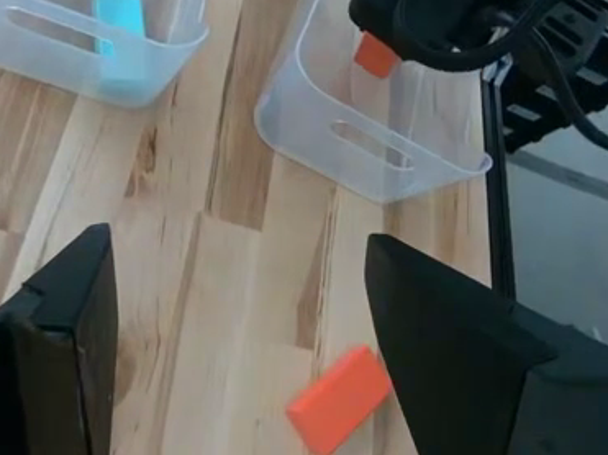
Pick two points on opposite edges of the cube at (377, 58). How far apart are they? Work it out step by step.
Real span ~ 3.4 cm
Opposite edges: (359, 45), (392, 70)
Span in the image = sqrt((392 - 359)**2 + (70 - 45)**2) = 41 px
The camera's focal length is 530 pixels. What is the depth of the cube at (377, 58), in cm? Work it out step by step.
Depth = focal length * real span / span in the image = 530 * 3.4 / 41 = 44.0 cm
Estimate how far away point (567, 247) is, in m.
1.663
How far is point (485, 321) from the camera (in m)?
0.067
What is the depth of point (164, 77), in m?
0.301
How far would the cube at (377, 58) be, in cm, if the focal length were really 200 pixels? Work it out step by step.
Depth = focal length * real span / span in the image = 200 * 3.4 / 41 = 16.6 cm
